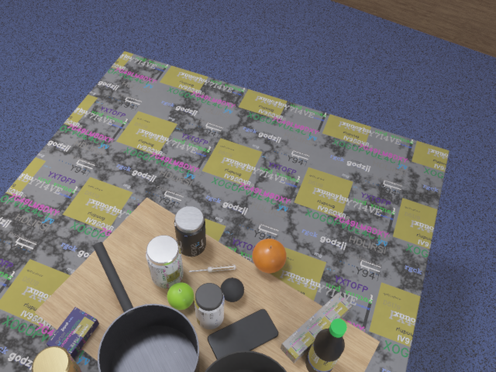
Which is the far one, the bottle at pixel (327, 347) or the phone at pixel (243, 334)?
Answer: The phone
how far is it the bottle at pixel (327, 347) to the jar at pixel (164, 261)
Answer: 15.3 inches
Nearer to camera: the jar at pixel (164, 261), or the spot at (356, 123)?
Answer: The jar at pixel (164, 261)
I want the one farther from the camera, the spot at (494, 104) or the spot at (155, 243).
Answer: The spot at (494, 104)
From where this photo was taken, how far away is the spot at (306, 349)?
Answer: 43.3 inches
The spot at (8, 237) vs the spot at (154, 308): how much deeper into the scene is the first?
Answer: 7.6 inches
